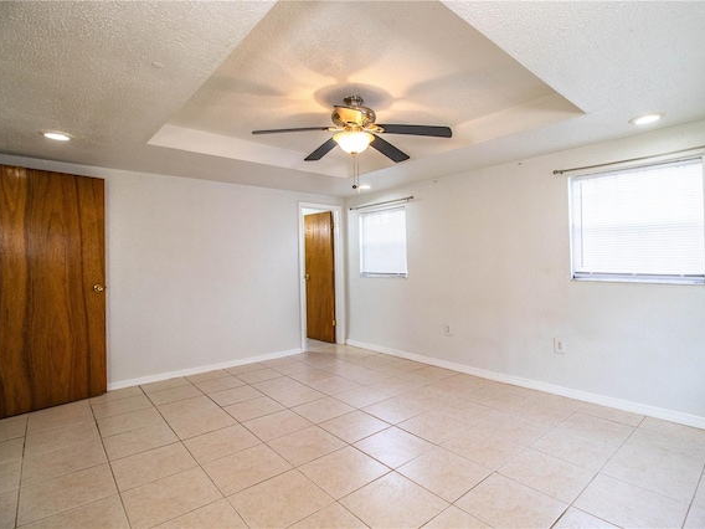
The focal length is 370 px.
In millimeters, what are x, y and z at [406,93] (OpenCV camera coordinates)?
(377, -1178, 2553)

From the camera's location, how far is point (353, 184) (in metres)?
4.56

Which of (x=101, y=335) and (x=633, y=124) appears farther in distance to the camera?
(x=101, y=335)

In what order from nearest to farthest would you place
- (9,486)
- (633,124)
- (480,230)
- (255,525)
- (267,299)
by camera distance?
(255,525) → (9,486) → (633,124) → (480,230) → (267,299)

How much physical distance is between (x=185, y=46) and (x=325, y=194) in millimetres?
3660

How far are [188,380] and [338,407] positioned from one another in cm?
184

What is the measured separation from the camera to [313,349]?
5298 mm

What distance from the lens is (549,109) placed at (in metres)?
2.56

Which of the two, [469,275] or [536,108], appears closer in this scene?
[536,108]

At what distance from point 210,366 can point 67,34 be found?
353cm

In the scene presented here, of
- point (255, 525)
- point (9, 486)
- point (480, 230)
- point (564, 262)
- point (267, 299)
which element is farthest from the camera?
point (267, 299)

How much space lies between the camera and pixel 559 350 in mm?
3253

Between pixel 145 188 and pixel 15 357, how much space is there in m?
1.84

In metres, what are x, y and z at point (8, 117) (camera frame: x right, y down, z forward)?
(-2.17, -0.93, 2.46)

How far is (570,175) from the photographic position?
3144 mm

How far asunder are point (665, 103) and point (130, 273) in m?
4.64

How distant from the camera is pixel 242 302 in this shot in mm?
4613

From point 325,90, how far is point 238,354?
330cm

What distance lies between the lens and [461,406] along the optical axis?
10.0 ft

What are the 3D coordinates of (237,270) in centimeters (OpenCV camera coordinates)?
(-138, 7, 458)

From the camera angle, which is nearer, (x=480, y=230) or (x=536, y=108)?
(x=536, y=108)

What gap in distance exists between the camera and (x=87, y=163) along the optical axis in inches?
141

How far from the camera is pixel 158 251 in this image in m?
4.04
